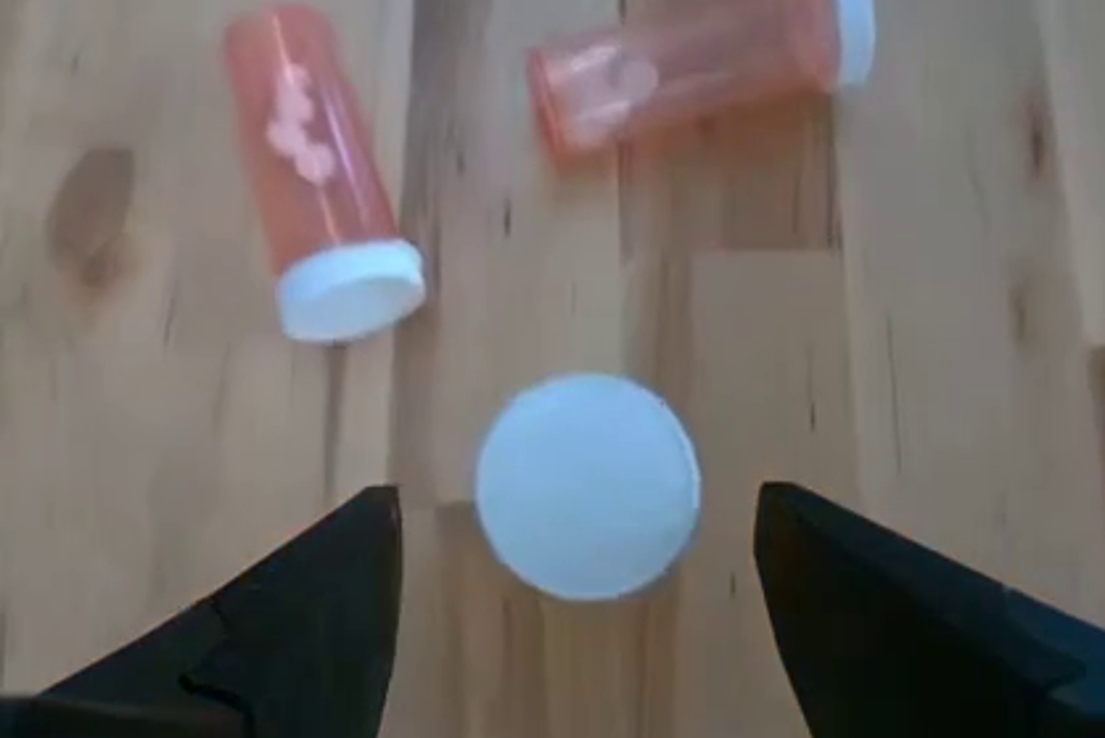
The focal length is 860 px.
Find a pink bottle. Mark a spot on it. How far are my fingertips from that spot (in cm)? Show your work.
Where the fingertips would meet: at (595, 516), depth: about 10.9 cm
Pink bottle: at (778, 41), depth: about 17.0 cm
Ahead = object depth - fingertip depth = 17.0 - 10.9 = 6.1 cm
Right of the fingertips: about 4.2 cm
Down from the fingertips: about -8.4 cm
Distance = sqrt(ahead^2 + right^2 + down^2) = sqrt(6.1^2 + 4.2^2 + (-8.4)^2) = 11.2 cm
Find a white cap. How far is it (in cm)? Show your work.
Location: (585, 461)
Edge pixels: (586, 376), (586, 599)
Apparent size = 599 - 376 = 223 px
Physical size: about 2.6 cm
Depth = focal length * physical size / apparent size = 860 * 2.6 / 223 = 10.0 cm
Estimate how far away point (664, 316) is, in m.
0.166
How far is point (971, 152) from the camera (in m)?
0.171
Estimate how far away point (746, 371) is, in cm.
16.2
